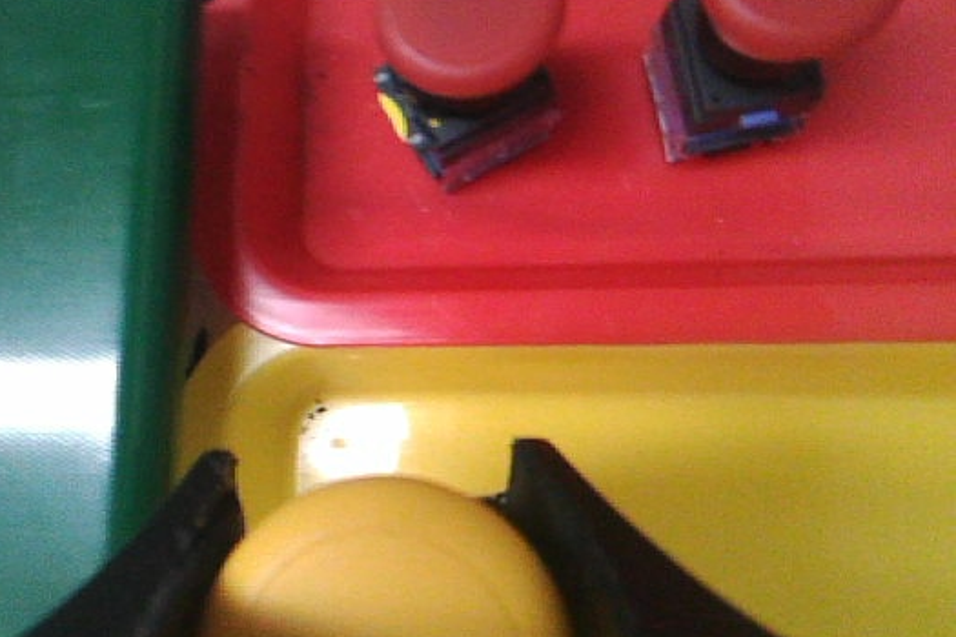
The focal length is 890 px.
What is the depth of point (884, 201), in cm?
23.1
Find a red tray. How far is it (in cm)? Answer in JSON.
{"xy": [816, 237], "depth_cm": 23.1}
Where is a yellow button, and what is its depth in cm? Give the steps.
Pixel: (383, 603)
Opposite edges: (208, 603), (561, 603)
Apparent span = 561 - 208 = 353 px
Real span ≈ 3.4 cm
Depth = focal length * real span / apparent span = 890 * 3.4 / 353 = 8.6 cm
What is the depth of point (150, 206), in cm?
18.6
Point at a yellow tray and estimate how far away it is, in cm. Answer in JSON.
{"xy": [787, 470], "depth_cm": 22.6}
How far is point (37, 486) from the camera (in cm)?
17.8
